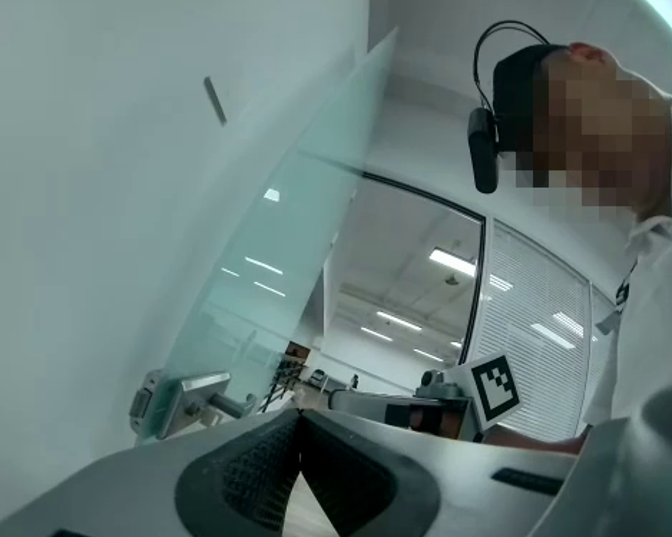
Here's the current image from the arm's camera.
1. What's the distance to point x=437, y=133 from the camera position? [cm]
160 centimetres.
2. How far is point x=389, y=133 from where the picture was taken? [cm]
Roughly 156 centimetres from the viewpoint.
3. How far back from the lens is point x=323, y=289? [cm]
Looks like 335 centimetres.
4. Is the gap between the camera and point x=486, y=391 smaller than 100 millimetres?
No.
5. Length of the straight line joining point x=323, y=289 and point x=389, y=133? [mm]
I get 2323 millimetres.
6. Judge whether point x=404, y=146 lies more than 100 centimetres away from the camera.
Yes.
